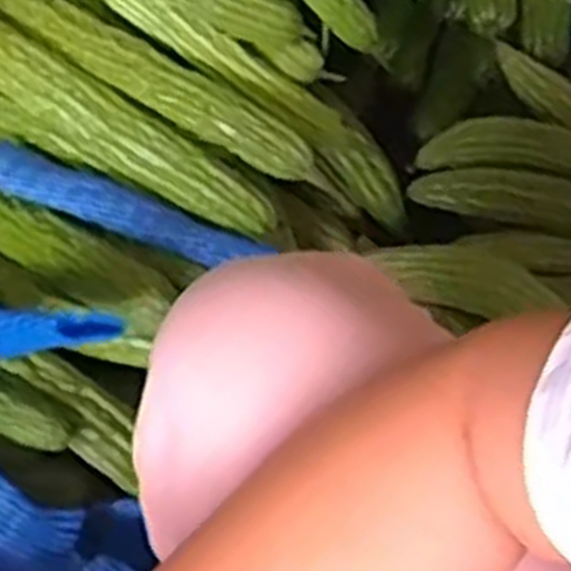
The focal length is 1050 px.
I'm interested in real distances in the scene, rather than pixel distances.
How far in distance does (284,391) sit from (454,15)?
1.905ft

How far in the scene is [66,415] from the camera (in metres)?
0.786

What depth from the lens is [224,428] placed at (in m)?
0.481

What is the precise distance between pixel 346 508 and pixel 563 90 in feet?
1.864

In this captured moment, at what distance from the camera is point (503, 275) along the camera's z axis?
2.658 ft

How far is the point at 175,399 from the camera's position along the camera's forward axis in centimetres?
49.0

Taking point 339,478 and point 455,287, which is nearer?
point 339,478

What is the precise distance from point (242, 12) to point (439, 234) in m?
0.254

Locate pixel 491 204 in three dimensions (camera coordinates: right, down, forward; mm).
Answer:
(167, -68, 868)

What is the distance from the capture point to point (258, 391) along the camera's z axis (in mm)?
477

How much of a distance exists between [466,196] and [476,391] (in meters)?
0.488

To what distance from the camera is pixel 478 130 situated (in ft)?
2.872

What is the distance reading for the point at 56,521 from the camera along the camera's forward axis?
0.764 meters

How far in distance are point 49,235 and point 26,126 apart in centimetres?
9.9

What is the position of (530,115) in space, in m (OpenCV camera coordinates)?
(0.210, -0.146, 0.903)

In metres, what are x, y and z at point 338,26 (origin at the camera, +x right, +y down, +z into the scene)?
(0.042, -0.204, 0.814)

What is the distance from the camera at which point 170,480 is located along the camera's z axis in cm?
49.8

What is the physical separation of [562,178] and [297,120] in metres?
0.219

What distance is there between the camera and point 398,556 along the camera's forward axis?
40.5 centimetres
